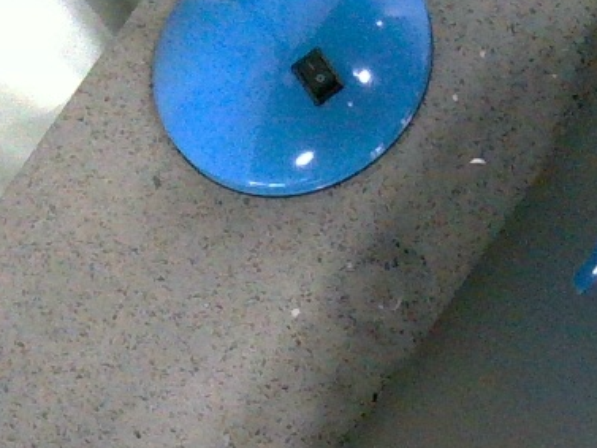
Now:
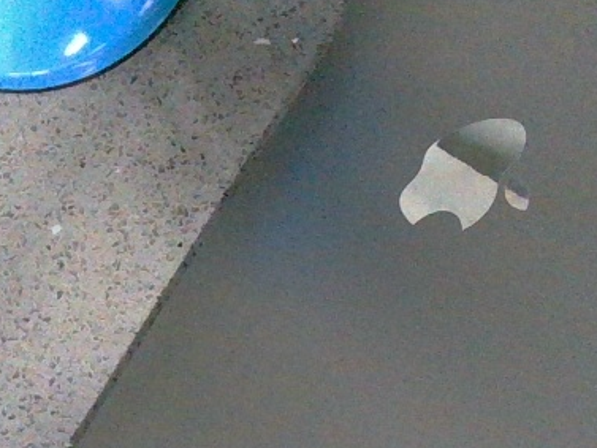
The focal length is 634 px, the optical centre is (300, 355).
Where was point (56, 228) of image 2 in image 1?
[295, 312]
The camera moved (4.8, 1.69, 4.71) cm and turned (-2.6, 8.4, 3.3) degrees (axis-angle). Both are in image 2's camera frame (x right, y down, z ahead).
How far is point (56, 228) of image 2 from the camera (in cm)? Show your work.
Match in image 1: (295, 312)
Lens distortion: small
Corrected for the turn = (295, 312) rotated by (2.6, -8.4, -3.3) degrees = (198, 285)
Shift in x = 198 - 56 = 142 px
Pixels from centre = 198 - 300 = -102 px
Depth = (focal length * move right - pixels from centre * move ahead) / shift = (634 * 4.8 - (-102) * 4.71) / 142 = (3043.2 - (-480.42)) / 142 = 3523.62 / 142 = 24.8 cm
